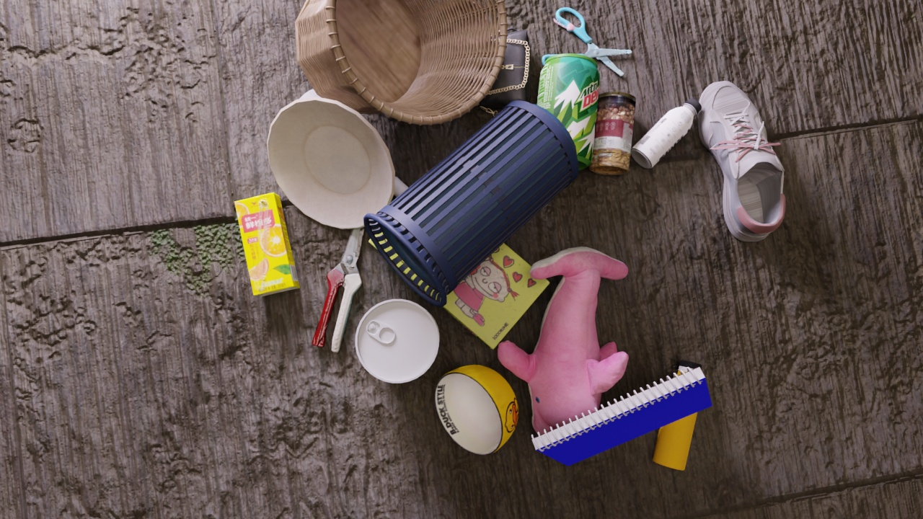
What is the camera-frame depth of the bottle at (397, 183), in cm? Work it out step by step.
Opposite edges: (310, 89), (406, 189)
Actual size across the line of sight: about 19.3 cm
Apparent size = sqrt((406 - 310)^2 + (189 - 89)^2) = 139 px
Focal length: about 660 px
Depth = focal length * actual size / apparent size = 660 * 19.3 / 139 = 91.6 cm
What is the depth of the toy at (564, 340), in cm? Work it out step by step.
Opposite edges: (560, 250), (559, 425)
Actual size across the line of sight: about 22.3 cm
Apparent size = sqrt((560 - 559)^2 + (425 - 250)^2) = 175 px
Depth = focal length * actual size / apparent size = 660 * 22.3 / 175 = 84.1 cm
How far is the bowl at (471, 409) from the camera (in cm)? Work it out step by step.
Opposite edges: (476, 364), (476, 454)
Actual size across the line of sight: about 11.9 cm
Apparent size = 454 - 364 = 90 px
Depth = focal length * actual size / apparent size = 660 * 11.9 / 90 = 87.3 cm
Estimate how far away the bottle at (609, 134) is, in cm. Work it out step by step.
Opposite edges: (619, 92), (608, 175)
Actual size across the line of sight: about 11.8 cm
Apparent size = sqrt((619 - 608)^2 + (175 - 92)^2) = 84 px
Depth = focal length * actual size / apparent size = 660 * 11.8 / 84 = 92.7 cm
